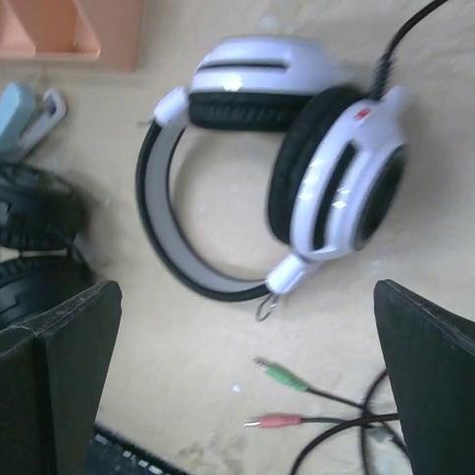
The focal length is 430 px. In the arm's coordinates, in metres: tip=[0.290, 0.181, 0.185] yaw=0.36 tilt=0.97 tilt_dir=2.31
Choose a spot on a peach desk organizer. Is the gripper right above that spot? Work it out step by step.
Peach desk organizer: at (52, 30)
Where the gripper would land: (364, 261)
Gap right in the picture ~ -0.279 m
Gap up in the picture ~ 0.209 m
Picture right, in the arm's axes = (cos(yaw), sin(yaw)) = (cos(0.36), sin(0.36)) = (0.936, 0.352)
Picture up, in the arm's axes = (-sin(yaw), cos(yaw)) = (-0.352, 0.936)
Move = gap right * picture right + gap up * picture up = -0.279 * (0.936, 0.352) + 0.209 * (-0.352, 0.936) = (-0.335, 0.097) m
New position = tip + move = (0.290, 0.181) + (-0.335, 0.097) = (-0.045, 0.278) m
Distance to move = sqrt((-0.335)**2 + 0.097**2) = 0.349 m
Lined up (within 0.02 m)? 0.349 >= 0.02, so no
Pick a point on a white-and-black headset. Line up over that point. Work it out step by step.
White-and-black headset: at (270, 86)
Where the gripper would land: (364, 261)
Gap right in the picture ~ -0.031 m
Gap up in the picture ~ 0.100 m
Picture right, in the arm's axes = (cos(yaw), sin(yaw)) = (cos(0.36), sin(0.36)) = (0.936, 0.352)
Picture up, in the arm's axes = (-sin(yaw), cos(yaw)) = (-0.352, 0.936)
Move = gap right * picture right + gap up * picture up = -0.031 * (0.936, 0.352) + 0.100 * (-0.352, 0.936) = (-0.064, 0.083) m
New position = tip + move = (0.290, 0.181) + (-0.064, 0.083) = (0.226, 0.264) m
Distance to move = sqrt((-0.064)**2 + 0.083**2) = 0.105 m
Lined up to begin with (within 0.02 m)? 0.105 >= 0.02, so no
